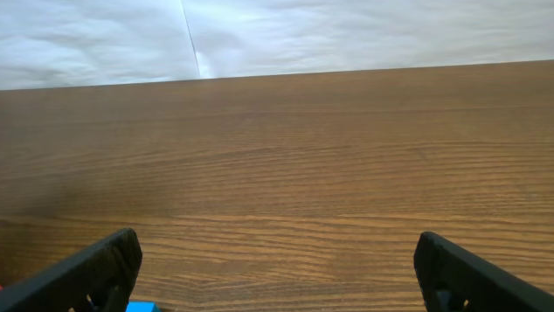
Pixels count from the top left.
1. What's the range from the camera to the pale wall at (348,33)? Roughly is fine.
55 cm.
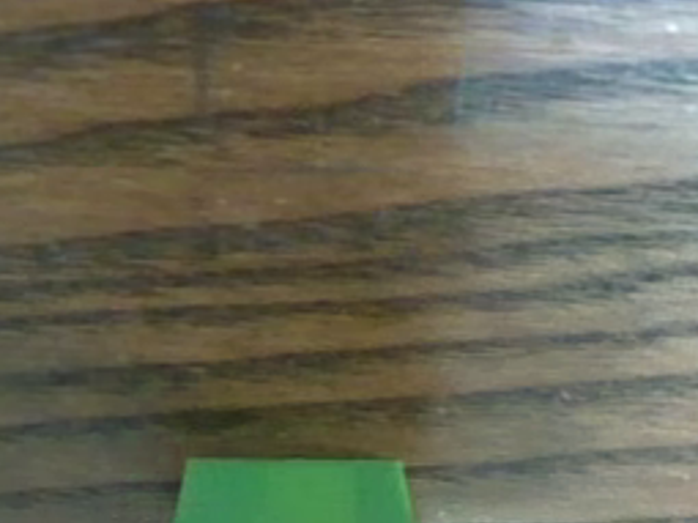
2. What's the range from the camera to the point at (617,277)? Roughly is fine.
10 cm.
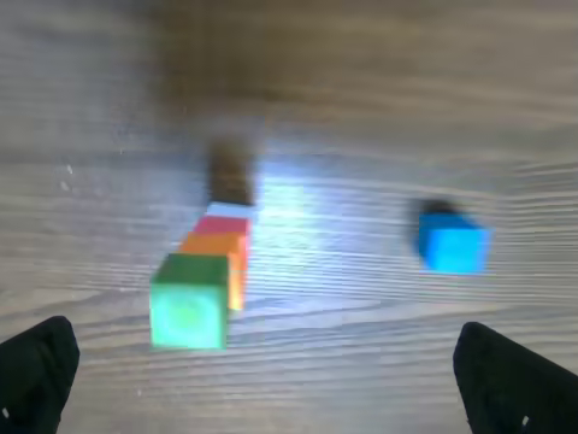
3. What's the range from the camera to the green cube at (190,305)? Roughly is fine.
12 cm.
